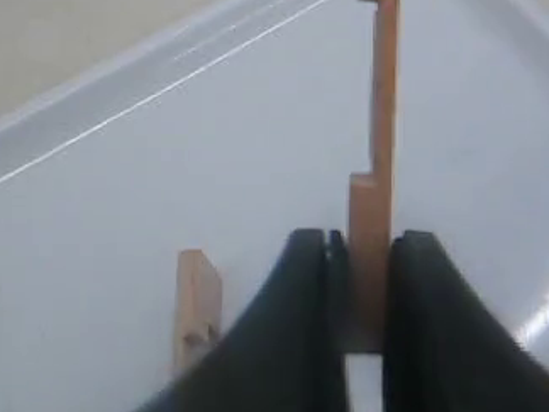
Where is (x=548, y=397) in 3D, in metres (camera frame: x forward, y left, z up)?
(0.075, -0.024, -0.017)

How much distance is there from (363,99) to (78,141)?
0.332 feet

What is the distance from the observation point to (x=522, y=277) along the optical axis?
248 mm

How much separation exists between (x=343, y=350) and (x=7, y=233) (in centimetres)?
22.5

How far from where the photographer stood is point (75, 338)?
0.27 metres

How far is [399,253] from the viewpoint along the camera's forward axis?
0.354 feet

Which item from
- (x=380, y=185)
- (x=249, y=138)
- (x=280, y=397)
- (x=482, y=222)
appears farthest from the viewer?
(x=249, y=138)

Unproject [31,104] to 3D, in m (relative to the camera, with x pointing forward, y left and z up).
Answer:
(0.309, 0.086, 0.037)

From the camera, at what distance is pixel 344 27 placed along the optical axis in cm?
30.2

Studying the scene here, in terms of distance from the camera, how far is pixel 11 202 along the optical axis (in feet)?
0.98

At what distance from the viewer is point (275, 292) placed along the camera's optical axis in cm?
10.1

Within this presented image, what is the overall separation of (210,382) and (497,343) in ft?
0.10

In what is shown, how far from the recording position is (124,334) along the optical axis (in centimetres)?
26.7

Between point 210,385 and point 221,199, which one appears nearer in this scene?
point 210,385

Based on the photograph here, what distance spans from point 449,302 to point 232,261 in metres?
0.18

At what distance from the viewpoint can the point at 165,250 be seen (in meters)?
0.28

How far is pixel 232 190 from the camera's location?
0.923 ft

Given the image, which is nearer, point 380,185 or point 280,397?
point 280,397

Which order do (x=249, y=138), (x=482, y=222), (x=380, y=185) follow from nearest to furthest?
(x=380, y=185), (x=482, y=222), (x=249, y=138)

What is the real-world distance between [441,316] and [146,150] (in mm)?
217

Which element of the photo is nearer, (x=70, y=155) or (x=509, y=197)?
(x=509, y=197)

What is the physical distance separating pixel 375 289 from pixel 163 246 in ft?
0.61

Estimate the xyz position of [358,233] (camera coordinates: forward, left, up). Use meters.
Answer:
(0.112, -0.011, -0.004)
